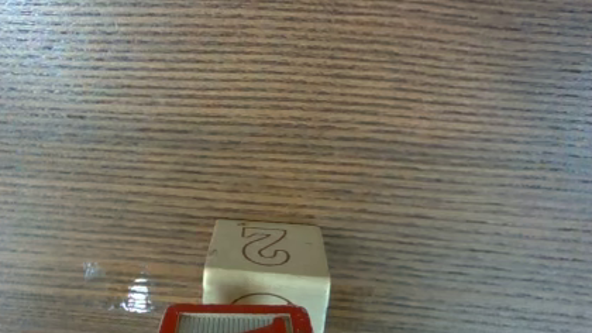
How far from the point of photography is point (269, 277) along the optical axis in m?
0.107

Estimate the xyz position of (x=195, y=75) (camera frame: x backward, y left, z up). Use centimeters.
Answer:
(-12.0, 2.7, 2.4)

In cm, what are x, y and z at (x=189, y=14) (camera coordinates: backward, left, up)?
(-11.6, 2.7, 3.8)

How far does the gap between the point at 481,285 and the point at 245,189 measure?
0.253 ft

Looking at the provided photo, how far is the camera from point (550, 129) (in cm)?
13.0

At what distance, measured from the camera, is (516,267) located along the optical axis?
14.3 cm

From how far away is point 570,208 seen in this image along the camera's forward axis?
0.451 feet

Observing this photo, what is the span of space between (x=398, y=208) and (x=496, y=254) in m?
0.034

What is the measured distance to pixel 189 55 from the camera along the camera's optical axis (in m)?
0.118

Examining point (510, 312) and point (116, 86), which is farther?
point (510, 312)

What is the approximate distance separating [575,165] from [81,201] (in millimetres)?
139

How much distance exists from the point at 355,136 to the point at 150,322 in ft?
0.290

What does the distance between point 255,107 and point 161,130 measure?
2.7 cm

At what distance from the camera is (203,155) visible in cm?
12.7

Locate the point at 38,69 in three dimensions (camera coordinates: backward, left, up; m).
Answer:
(-0.117, 0.069, 0.026)

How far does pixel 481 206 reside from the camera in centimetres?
13.6

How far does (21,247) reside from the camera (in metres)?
0.132

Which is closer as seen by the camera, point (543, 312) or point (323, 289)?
point (323, 289)

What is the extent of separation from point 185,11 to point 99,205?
0.060 m

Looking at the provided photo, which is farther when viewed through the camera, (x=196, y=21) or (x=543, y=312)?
(x=543, y=312)

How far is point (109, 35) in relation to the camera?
4.55 inches
